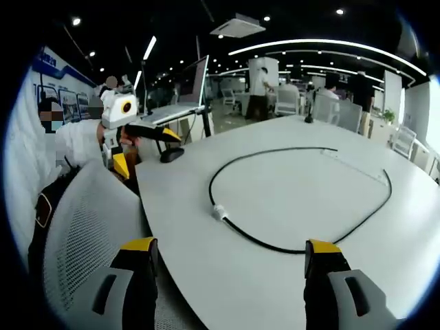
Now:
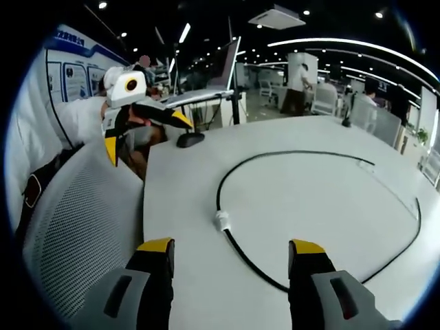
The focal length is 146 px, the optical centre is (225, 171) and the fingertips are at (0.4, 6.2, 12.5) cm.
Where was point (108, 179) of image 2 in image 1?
[110, 196]
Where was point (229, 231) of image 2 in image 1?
[227, 218]
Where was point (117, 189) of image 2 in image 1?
[119, 205]
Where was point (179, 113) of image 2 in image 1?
[167, 129]
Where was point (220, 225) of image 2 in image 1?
[218, 215]
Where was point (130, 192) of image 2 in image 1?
[131, 206]
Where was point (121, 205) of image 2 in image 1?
[126, 218]
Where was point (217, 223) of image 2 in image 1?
[216, 215]
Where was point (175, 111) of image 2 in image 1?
[164, 128]
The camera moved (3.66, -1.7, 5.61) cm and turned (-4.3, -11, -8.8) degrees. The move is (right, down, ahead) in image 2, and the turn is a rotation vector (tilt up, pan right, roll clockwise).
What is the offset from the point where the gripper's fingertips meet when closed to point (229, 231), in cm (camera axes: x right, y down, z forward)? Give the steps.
In image 1: (227, 218)
Lens distortion: too large to triangulate
Depth ≈ 20.2 cm
Right of the camera ≈ 0.5 cm
Down from the camera ≈ 8.8 cm
From the fingertips = (right, down, depth) − fingertips = (0.5, 8.8, 20.2) − (0.4, 6.2, 12.5) = (0.1, 2.6, 7.7) cm
Between the fingers? no
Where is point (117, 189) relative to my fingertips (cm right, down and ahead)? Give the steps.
In image 1: (119, 205)
Lens distortion: significant, but it mostly cancels in the depth
With the camera's turn undone = (119, 205) rotated by (4.3, 11, 8.8) degrees = (155, 178)
Parallax in x = 155 − 117 = 38 px
Pixels from centre = 155 − 225 = -70 px
Depth = (focal length × move right − pixels from centre × move ahead) ÷ parallax = (146 × 3.66 − (-70) × 5.61) ÷ 38 = (534.36 − (-392.7)) ÷ 38 = 927.06 ÷ 38 = 24.4 cm
Right of the camera ≈ -22.6 cm
Down from the camera ≈ 3.8 cm
From the fingertips = (right, down, depth) − fingertips = (-22.6, 3.8, 24.4) − (0.4, 6.2, 12.5) = (-23.0, -2.4, 11.9) cm
Between the fingers? no
